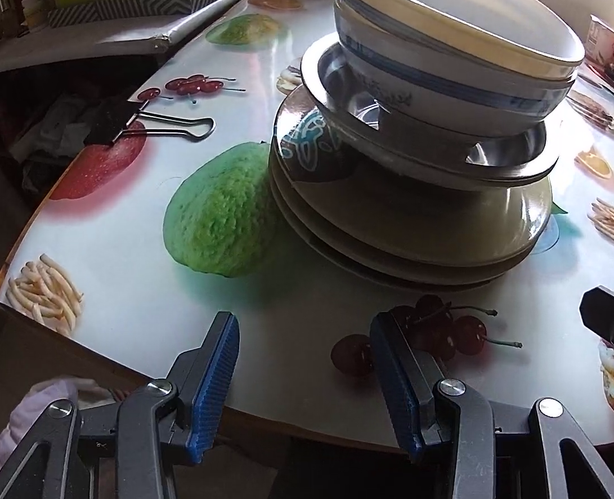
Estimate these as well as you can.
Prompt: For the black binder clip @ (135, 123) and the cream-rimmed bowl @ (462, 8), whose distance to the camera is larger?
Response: The black binder clip, I'd say.

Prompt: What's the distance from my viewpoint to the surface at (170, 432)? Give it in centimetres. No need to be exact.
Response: Its depth is about 7 cm.

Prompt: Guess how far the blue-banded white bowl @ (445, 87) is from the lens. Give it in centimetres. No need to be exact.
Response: Its depth is about 10 cm.

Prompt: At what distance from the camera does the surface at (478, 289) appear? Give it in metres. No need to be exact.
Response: The camera is 0.15 m from the surface at (478, 289).

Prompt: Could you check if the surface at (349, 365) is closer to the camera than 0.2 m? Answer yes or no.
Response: Yes

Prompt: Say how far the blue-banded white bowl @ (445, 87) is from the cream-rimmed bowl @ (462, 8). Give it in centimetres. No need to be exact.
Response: I get 9 cm.

